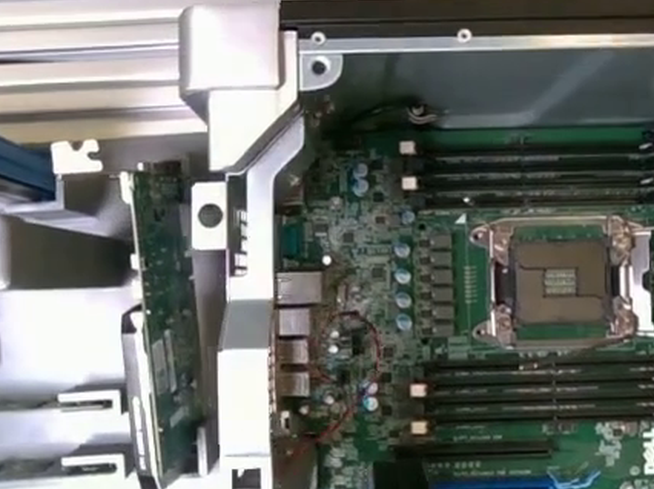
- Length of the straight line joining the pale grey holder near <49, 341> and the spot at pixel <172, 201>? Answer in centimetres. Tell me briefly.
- The pale grey holder near <49, 341> and the spot at pixel <172, 201> are 12.4 cm apart.
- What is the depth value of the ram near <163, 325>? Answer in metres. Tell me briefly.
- In this image, the depth of the ram near <163, 325> is roughly 0.304 m.
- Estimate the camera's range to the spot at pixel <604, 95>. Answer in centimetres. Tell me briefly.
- From where the picture was taken, the spot at pixel <604, 95> is about 29.6 cm away.
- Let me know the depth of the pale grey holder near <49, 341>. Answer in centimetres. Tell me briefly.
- The camera sees the pale grey holder near <49, 341> at a depth of 36.5 cm.
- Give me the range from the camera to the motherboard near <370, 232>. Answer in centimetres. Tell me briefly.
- The camera is separated from the motherboard near <370, 232> by 35.7 cm.
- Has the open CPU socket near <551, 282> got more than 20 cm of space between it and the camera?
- Yes
